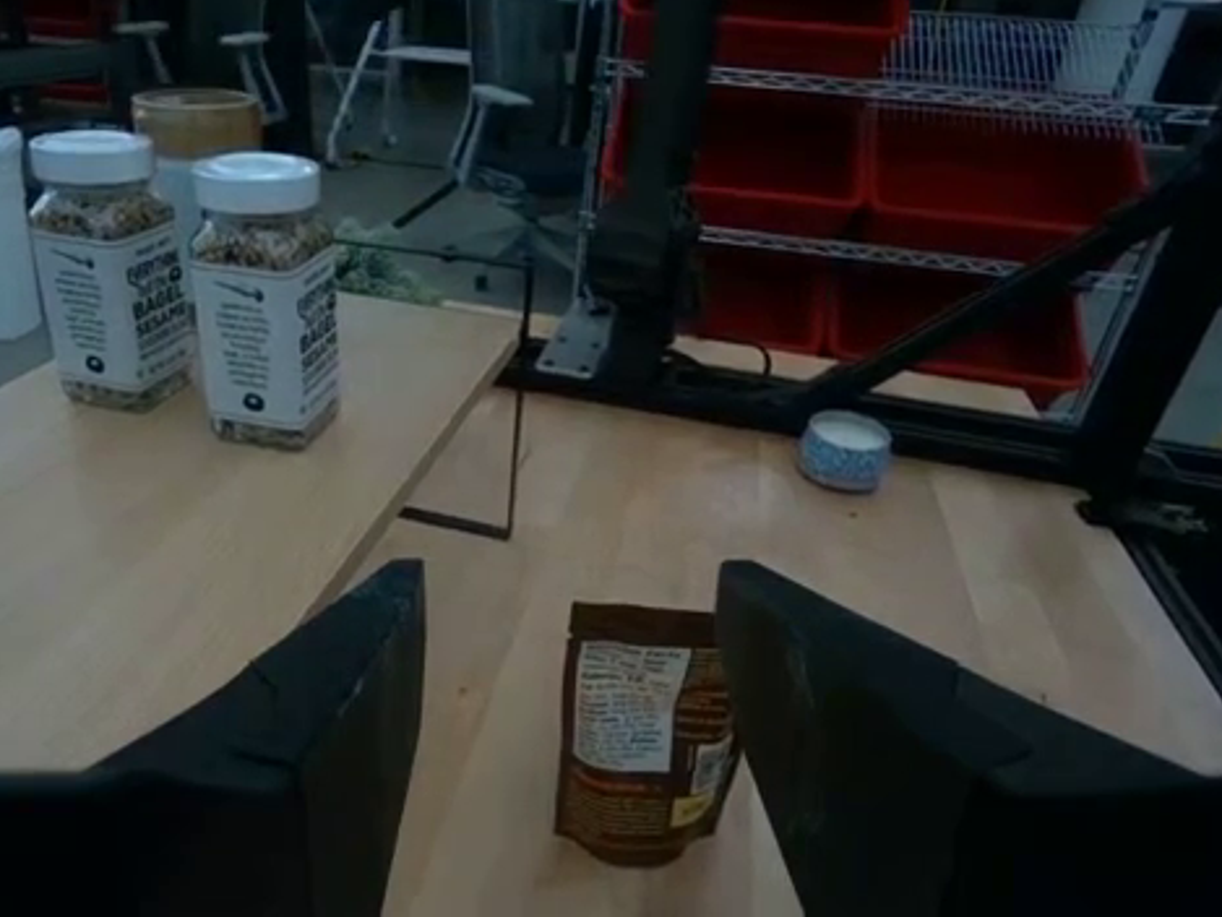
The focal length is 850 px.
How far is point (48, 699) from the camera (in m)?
0.22
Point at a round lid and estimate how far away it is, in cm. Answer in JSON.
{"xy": [251, 183], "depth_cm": 29.2}
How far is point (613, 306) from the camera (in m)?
0.71
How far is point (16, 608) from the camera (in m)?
0.25
